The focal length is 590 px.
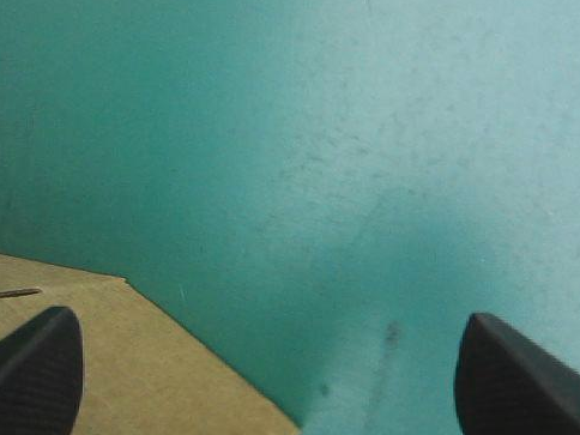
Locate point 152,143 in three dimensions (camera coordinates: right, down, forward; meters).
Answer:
(-0.063, -0.034, 0.270)

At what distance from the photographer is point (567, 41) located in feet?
0.761

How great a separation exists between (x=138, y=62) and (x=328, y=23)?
0.090 metres

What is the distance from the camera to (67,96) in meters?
0.278

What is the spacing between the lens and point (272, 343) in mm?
261

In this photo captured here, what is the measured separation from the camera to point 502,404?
0.105m

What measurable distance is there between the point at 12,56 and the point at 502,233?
9.43 inches

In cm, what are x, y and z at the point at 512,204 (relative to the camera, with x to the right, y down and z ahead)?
(8.7, -0.5, 23.8)

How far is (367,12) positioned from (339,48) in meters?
0.018

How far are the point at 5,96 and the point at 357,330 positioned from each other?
202mm

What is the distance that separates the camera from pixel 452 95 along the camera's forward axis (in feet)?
0.792

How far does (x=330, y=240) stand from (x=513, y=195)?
7.5cm

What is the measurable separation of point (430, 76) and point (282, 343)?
0.129 m

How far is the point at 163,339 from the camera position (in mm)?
241

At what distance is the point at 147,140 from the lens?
0.888ft

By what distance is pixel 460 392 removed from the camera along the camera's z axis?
123mm

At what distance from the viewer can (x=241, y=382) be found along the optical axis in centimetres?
25.5

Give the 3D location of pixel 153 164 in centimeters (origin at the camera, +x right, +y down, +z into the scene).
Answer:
(-6.3, -2.4, 27.1)
